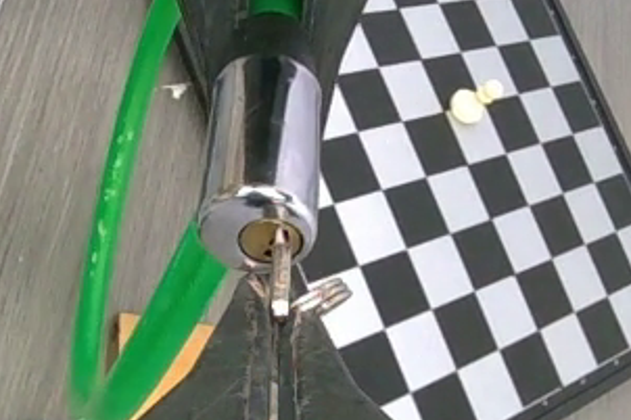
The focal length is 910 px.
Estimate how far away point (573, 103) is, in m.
0.619
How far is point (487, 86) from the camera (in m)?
0.539
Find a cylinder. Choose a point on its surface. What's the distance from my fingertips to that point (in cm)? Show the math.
Where the fingertips would meet: at (274, 327), depth ≈ 14.9 cm
Cylinder: at (260, 180), depth ≈ 15.7 cm
Ahead = object depth - fingertip depth = 15.7 - 14.9 = 0.8 cm
Right of the fingertips ≈ -0.3 cm
Down from the fingertips ≈ -2.4 cm
Straight-line distance = √(ahead² + right² + down²) = √(0.8² + (-0.3)² + (-2.4)²) = 2.5 cm
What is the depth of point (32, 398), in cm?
39.0
